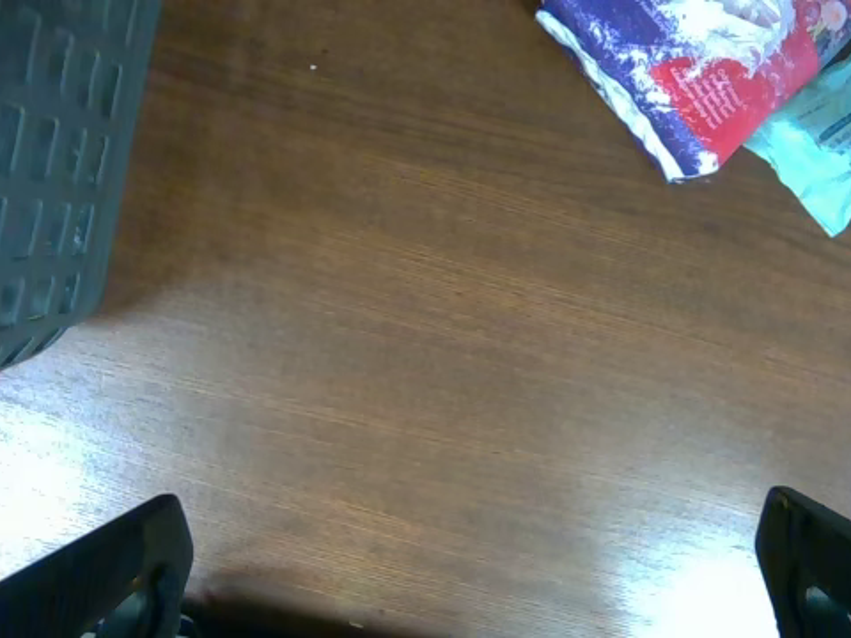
Prompt: How should I move — left/right, up/down — so the gripper aims at the packet located at <825, 140>? Report lengths in metres. Format: JSON Positive means right and up.
Response: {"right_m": 0.194, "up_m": 0.022}

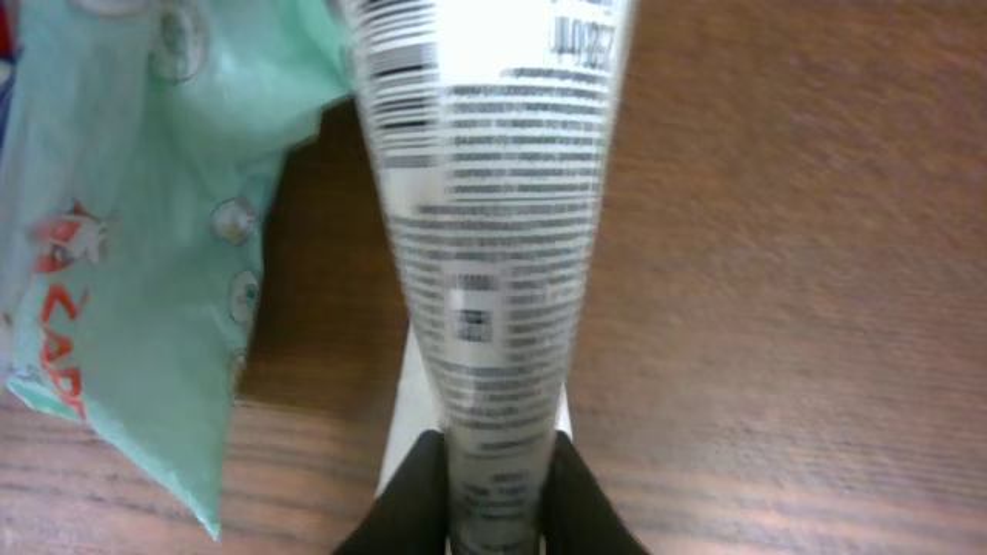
Prompt: How should I move — left/right, up/down — so the gripper aims at the mint-green soft packet located at <173, 90>? Report lengths in metres. Format: JSON Count right and up as positive.
Response: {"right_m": -0.048, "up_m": 0.065}

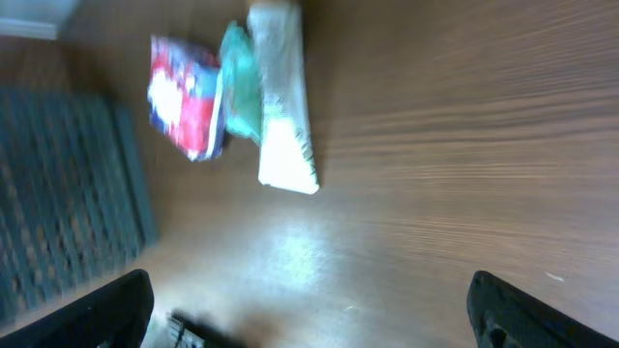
Prompt: How should I move — left/right, up/down — so the gripper aims at the mint-green soft packet located at <239, 63>? Report lengths in metres. Format: JSON Count right and up as positive.
Response: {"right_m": -0.072, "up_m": 0.040}

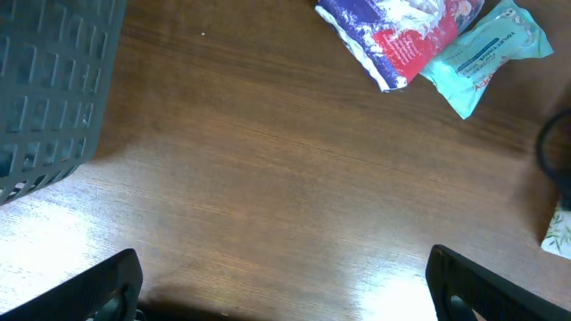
Prompt: How should I move — left/right, up/down — so the gripper aims at the mint-green soft packet located at <506, 37>? Report lengths in metres. Format: JSON Use signs: + is right and up.
Response: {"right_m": 0.234, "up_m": 0.057}

